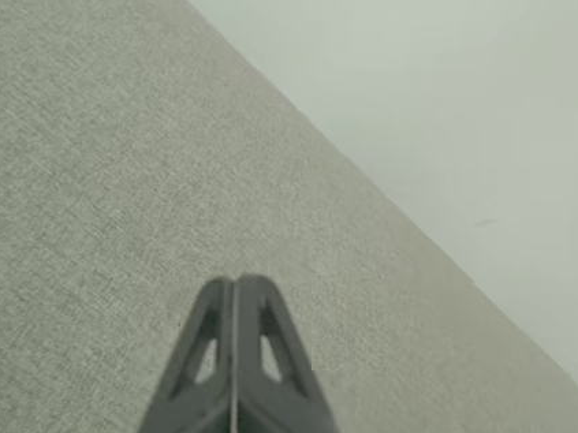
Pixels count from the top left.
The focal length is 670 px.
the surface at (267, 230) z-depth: 298 millimetres.
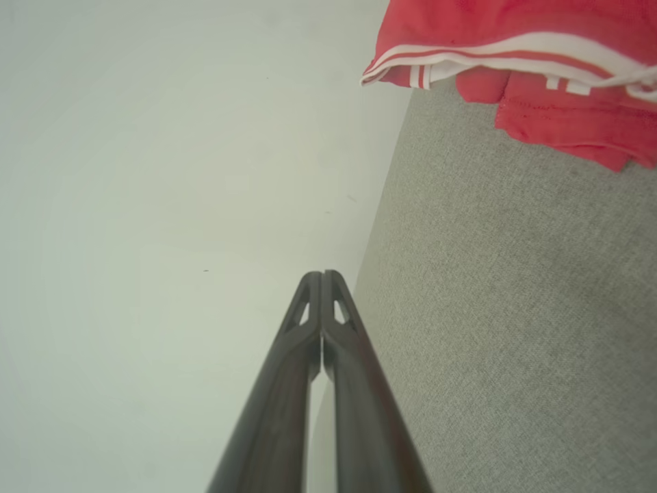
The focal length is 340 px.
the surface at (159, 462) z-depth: 811 millimetres.
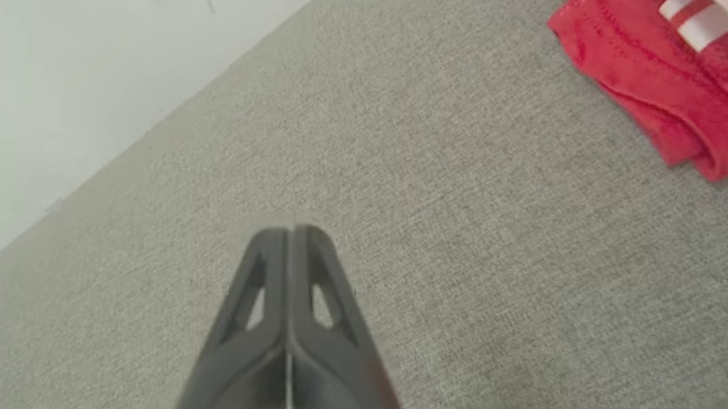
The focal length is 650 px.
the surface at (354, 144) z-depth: 271 millimetres.
